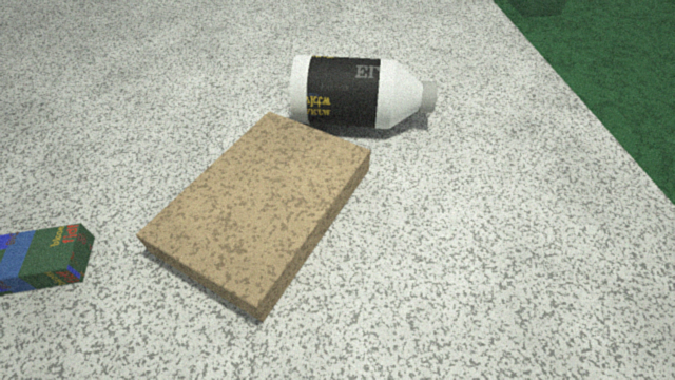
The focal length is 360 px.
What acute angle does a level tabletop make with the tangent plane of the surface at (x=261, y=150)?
0°

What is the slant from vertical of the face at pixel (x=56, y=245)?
90°

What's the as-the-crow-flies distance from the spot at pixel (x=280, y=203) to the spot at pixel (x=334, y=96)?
11 centimeters

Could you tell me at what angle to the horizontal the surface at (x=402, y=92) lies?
57°

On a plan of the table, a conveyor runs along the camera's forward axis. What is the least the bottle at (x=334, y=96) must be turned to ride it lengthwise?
83°

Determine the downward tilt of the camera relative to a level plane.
51°

